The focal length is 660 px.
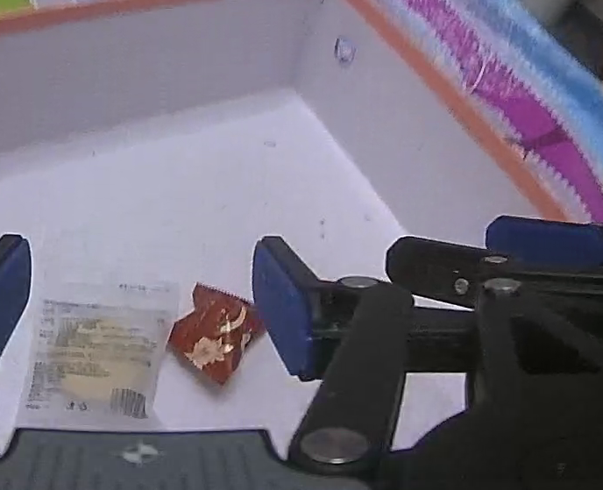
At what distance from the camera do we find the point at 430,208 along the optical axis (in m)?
0.45

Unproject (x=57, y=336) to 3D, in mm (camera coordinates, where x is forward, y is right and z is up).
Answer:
(340, -129, -53)

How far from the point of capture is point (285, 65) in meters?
0.49

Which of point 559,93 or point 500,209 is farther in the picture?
point 559,93

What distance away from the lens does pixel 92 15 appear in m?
0.35

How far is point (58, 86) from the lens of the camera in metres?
0.38

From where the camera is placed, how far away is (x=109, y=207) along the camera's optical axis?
0.41m

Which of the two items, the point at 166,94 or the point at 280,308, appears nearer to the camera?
the point at 280,308

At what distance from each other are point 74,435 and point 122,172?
0.38 metres

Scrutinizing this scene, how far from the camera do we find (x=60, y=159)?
0.41 metres

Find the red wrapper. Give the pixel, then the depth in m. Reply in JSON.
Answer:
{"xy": [217, 333], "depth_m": 0.355}

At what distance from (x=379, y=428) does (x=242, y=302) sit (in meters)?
0.30

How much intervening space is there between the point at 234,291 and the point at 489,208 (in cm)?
16.8

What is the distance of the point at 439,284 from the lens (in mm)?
230

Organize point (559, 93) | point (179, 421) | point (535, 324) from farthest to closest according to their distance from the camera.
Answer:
point (559, 93) > point (179, 421) > point (535, 324)

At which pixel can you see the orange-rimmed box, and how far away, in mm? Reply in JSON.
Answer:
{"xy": [84, 17], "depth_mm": 346}

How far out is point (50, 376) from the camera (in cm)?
32.6

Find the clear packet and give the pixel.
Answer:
[95, 355]

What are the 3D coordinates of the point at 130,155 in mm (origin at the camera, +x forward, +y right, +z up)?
(434, -116, 60)

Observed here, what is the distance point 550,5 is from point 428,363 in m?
2.08
